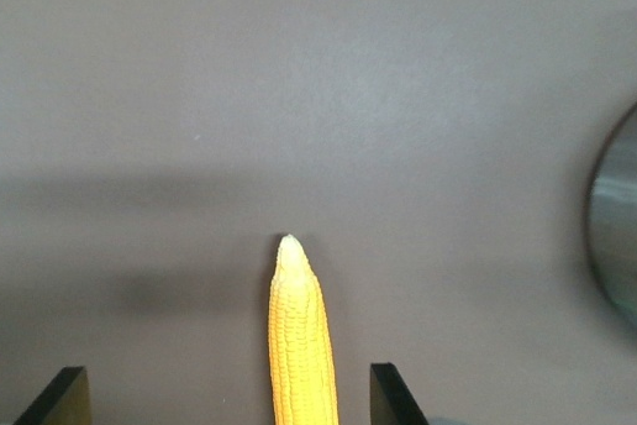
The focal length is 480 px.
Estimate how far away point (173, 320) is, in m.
0.378
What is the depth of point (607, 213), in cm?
33.5
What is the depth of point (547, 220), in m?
0.365
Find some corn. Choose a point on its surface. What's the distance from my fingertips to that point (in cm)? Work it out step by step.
Where the fingertips would meet: at (230, 372), depth ≈ 16.4 cm
Corn: at (304, 376), depth ≈ 33.4 cm
Ahead = object depth − fingertip depth = 33.4 − 16.4 = 17.0 cm
Right of the fingertips ≈ 4.0 cm
Down from the fingertips ≈ 6.5 cm
Straight-line distance = √(ahead² + right² + down²) = √(17.0² + 4.0² + 6.5²) = 18.6 cm
